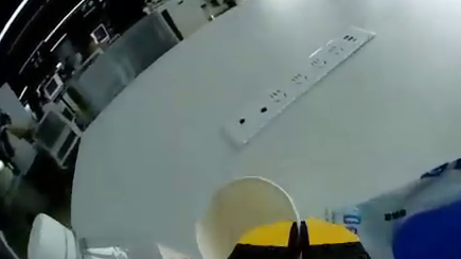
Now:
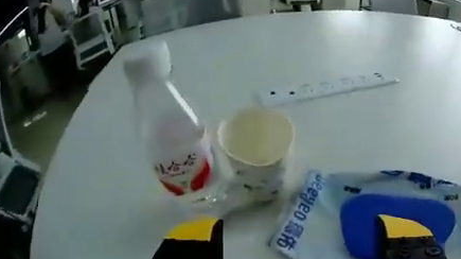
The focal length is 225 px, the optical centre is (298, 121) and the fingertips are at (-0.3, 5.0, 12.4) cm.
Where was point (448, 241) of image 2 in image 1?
out of view
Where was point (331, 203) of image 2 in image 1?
[377, 245]
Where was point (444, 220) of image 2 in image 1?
out of view
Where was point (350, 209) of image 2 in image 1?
[405, 242]
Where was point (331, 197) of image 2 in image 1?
[374, 238]
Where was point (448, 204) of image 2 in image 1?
out of view
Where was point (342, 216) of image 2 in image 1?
[398, 256]
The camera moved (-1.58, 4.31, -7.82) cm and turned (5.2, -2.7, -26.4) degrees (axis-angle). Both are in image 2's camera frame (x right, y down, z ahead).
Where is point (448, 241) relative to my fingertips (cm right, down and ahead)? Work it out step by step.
In image 1: out of view, so can't triangulate
Depth by eye ~ 13.9 cm
Right of the camera ~ 12.8 cm
Down from the camera ~ 10.2 cm
Offset = (right, down, depth) - fingertips = (12.8, 10.2, 13.9) - (-0.3, 5.0, 12.4) = (13.1, 5.2, 1.5) cm
Would the fingertips close on that exact spot? no
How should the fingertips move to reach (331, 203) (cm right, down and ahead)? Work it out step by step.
In image 1: (377, 245)
Lens distortion: too large to triangulate
Depth by eye ~ 21.3 cm
Right of the camera ~ 3.2 cm
Down from the camera ~ 8.1 cm
Offset = (right, down, depth) - fingertips = (3.2, 8.1, 21.3) - (-0.3, 5.0, 12.4) = (3.5, 3.1, 8.9) cm
Would the fingertips close on that exact spot? no
